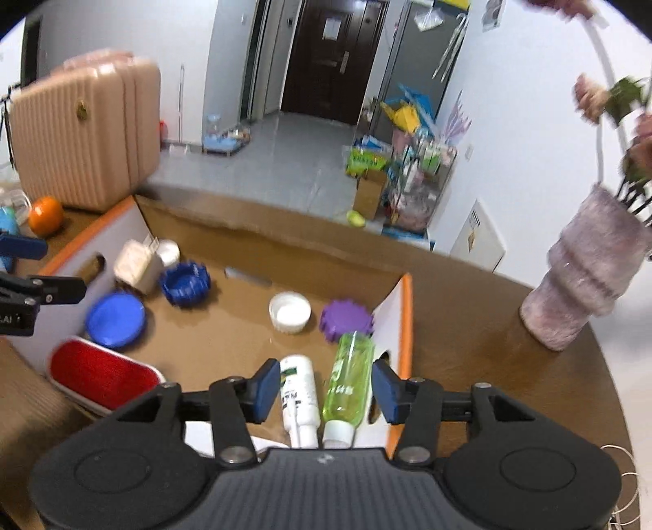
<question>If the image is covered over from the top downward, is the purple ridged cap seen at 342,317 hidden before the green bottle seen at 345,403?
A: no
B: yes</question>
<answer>B</answer>
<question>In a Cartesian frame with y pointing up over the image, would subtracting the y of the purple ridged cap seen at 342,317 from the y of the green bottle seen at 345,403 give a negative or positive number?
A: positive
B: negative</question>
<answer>B</answer>
